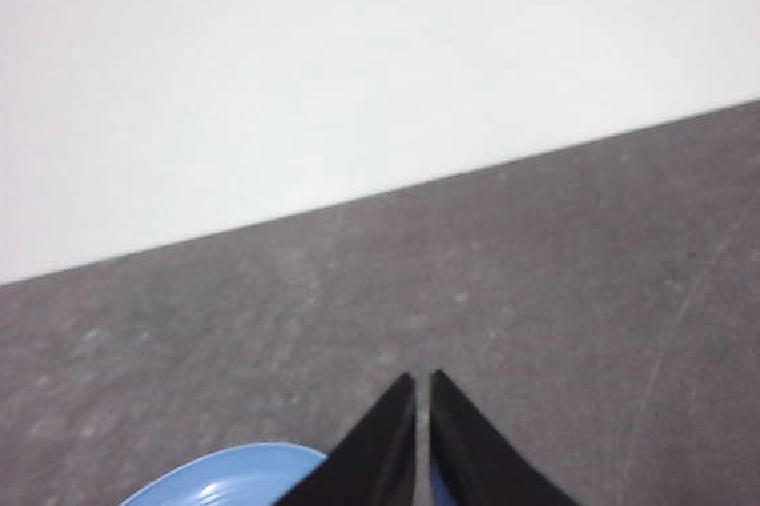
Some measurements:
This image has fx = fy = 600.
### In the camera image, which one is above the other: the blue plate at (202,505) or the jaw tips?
The jaw tips

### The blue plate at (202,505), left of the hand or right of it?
Left

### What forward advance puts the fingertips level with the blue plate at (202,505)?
0.197 m

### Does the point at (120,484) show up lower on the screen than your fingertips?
Yes

